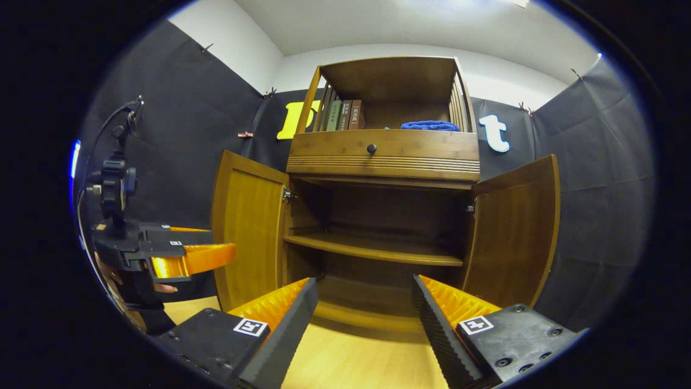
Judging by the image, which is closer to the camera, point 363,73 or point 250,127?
point 363,73

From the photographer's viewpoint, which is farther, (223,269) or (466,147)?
(466,147)

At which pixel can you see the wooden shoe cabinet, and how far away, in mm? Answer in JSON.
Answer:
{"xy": [383, 162], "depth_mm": 497}

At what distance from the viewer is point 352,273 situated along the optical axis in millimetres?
853

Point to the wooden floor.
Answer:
[361,369]

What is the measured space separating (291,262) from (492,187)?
65.0cm

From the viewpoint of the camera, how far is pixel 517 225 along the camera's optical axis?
215mm

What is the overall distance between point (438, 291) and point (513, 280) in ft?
0.72

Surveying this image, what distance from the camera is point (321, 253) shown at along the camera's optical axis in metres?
0.86

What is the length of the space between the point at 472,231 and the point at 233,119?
1.33 meters

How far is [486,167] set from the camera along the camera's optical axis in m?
0.87

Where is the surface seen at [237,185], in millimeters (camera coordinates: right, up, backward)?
(-250, 21, -405)

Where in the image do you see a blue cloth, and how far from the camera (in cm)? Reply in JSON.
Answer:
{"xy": [430, 125], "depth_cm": 54.0}

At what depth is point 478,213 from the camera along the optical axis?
0.37 meters

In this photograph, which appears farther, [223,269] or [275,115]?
[275,115]

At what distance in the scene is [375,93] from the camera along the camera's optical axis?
859mm

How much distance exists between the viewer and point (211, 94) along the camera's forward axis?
0.78 m

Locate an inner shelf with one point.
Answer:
(373, 248)

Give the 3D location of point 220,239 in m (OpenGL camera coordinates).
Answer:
(-0.274, -0.112, -0.356)

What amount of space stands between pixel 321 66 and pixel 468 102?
648mm

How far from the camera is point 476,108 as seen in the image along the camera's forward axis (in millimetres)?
934
